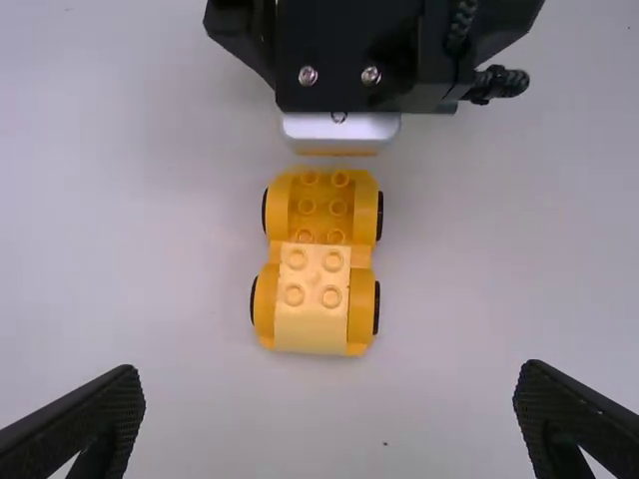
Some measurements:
(1) Would the pale yellow block @ (312, 299) remain out ahead of the end effector after it moves 9 cm forward?
Solution: No.
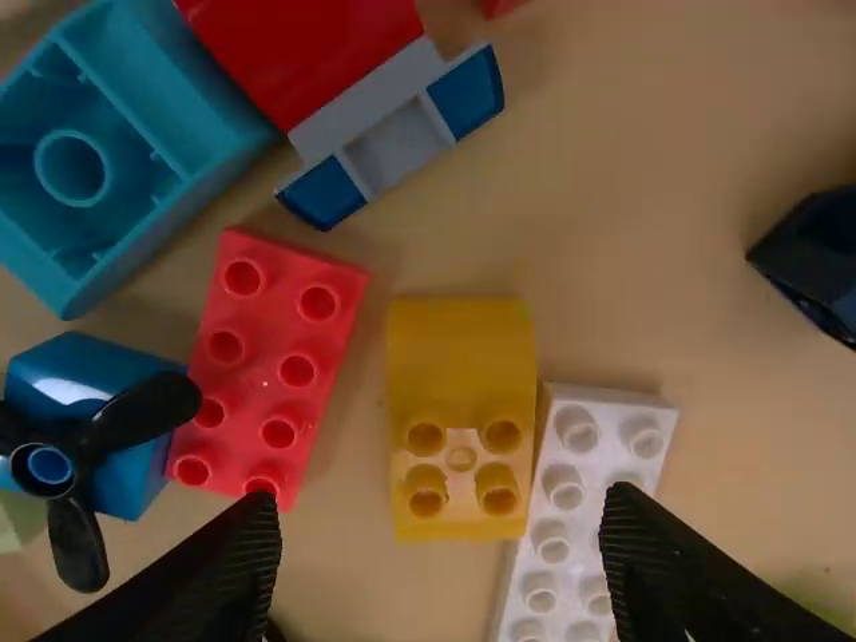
(2) Would the white brick @ (582, 495) remain out ahead of the end effector after it moves 1.3 cm forward?
Solution: Yes.
